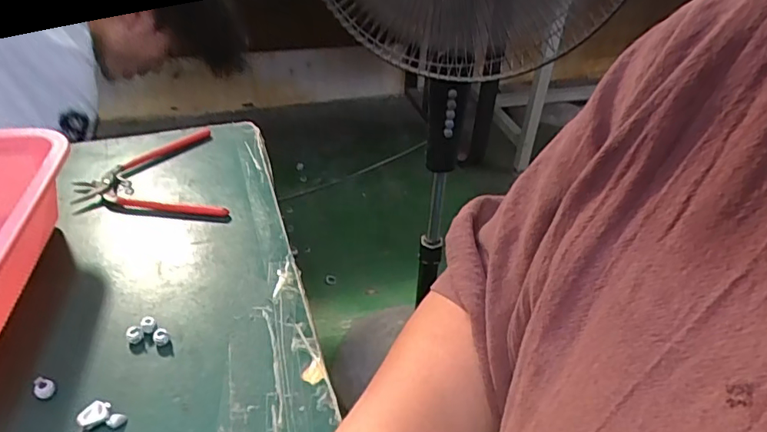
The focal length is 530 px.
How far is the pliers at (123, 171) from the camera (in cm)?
49.9
